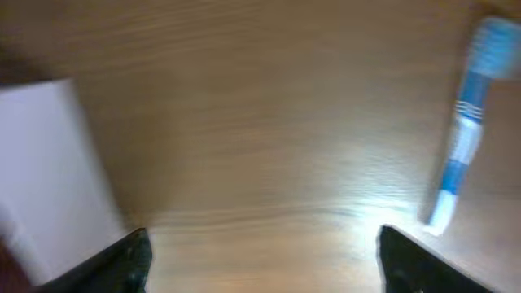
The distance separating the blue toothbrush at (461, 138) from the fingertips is 225 mm.
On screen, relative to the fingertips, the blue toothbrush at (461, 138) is higher.
